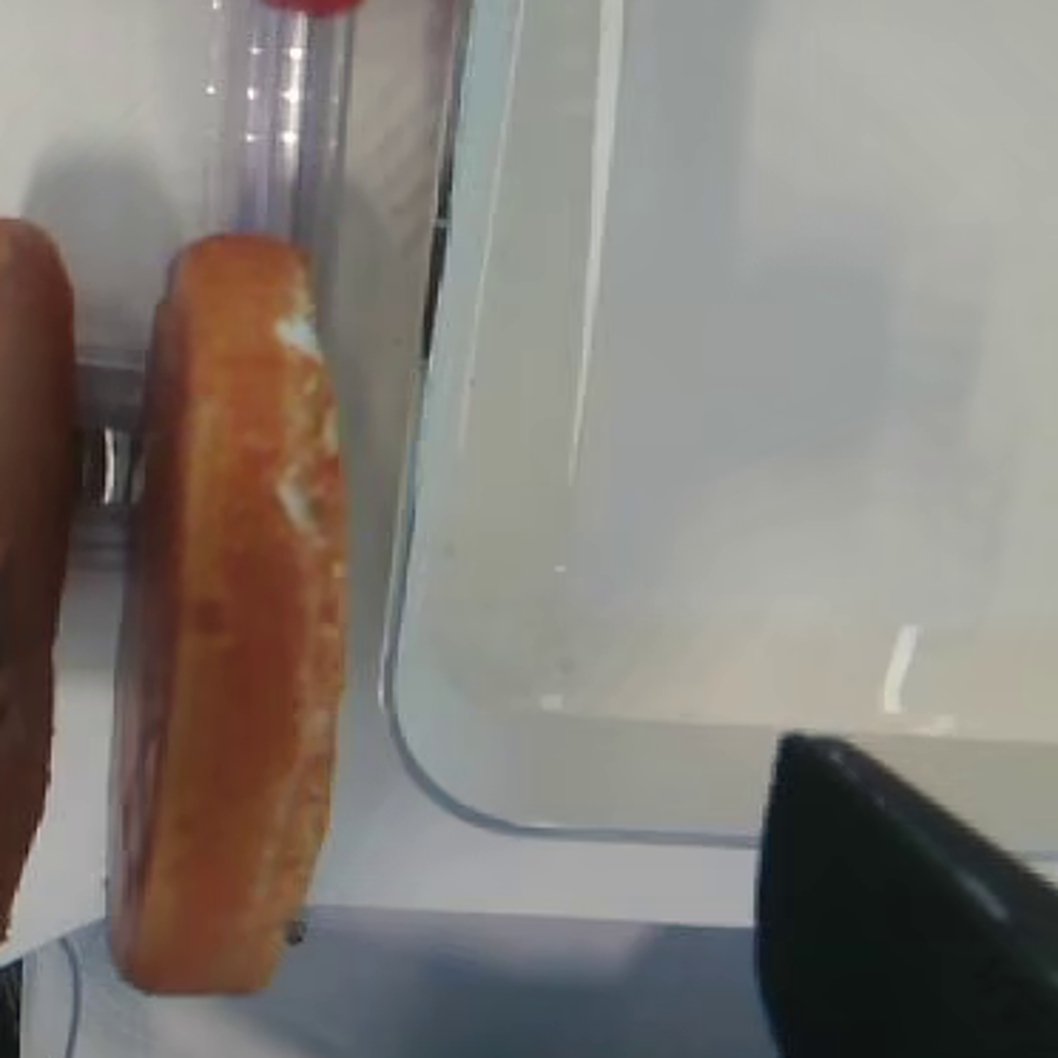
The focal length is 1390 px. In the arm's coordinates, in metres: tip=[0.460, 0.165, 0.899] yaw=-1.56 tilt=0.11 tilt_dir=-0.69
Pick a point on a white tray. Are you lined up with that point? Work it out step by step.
White tray: at (834, 419)
Where the gripper would land: (334, 678)
Error right in the image ≈ 0.094 m
Error up in the image ≈ 0.000 m
Image right, in the arm's axes = (cos(yaw), sin(yaw)) = (cos(-1.56), sin(-1.56)) = (0.011, -1.000)
Image up, in the arm's axes = (-sin(yaw), cos(yaw)) = (1.000, 0.011)
Move = error right · image right + error up · image up = 0.094 · (0.011, -1.000) + 0.000 · (1.000, 0.011) = (0.001, -0.094) m
Target = tip + move = (0.460, 0.165) + (0.001, -0.094) = (0.461, 0.071) m
Distance to move = √(0.001² + (-0.094)²) = 0.094 m
Lined up (within 0.02 m)? 0.094 ≥ 0.02, so no
